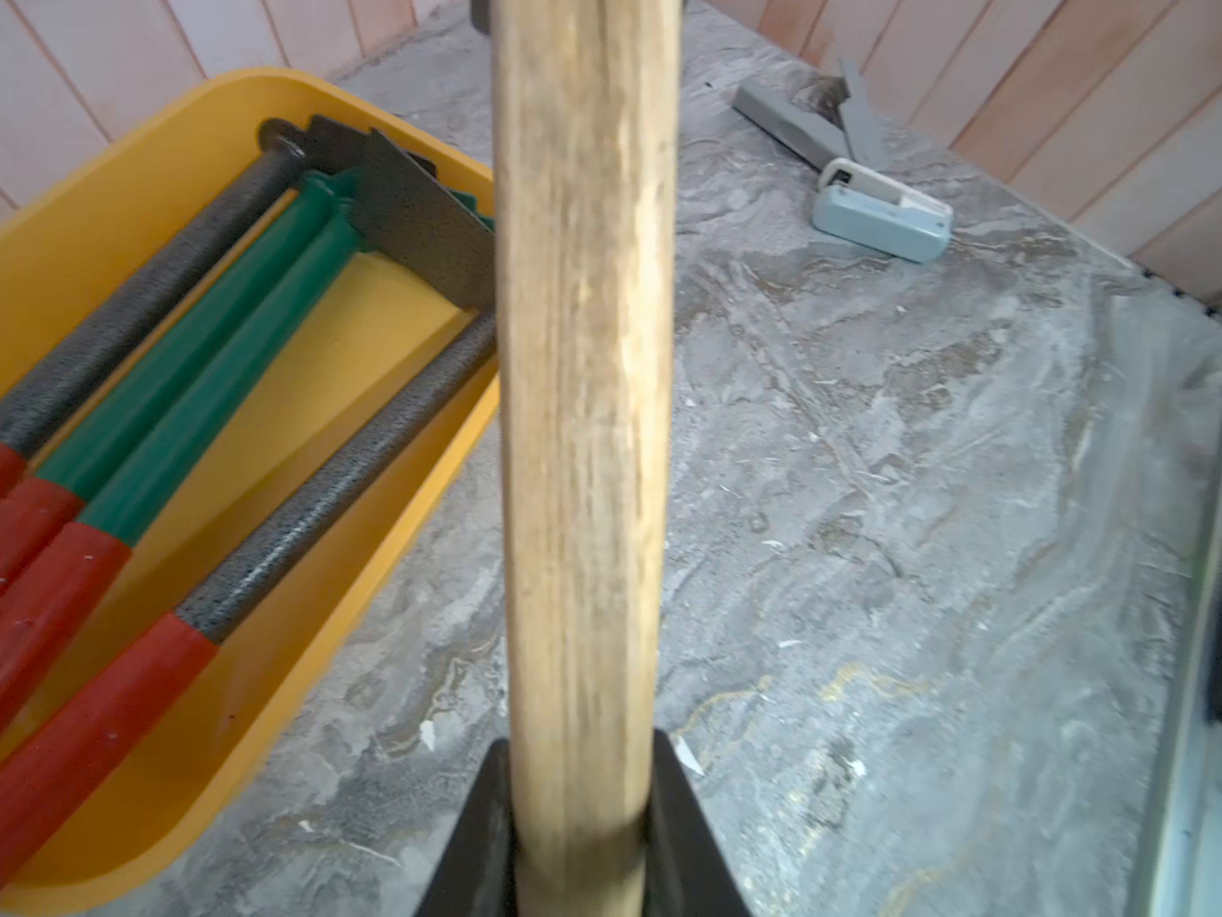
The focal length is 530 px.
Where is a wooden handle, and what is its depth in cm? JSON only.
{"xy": [583, 35], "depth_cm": 5.4}
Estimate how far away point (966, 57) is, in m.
0.492
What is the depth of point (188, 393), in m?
0.247
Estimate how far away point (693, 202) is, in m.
0.420
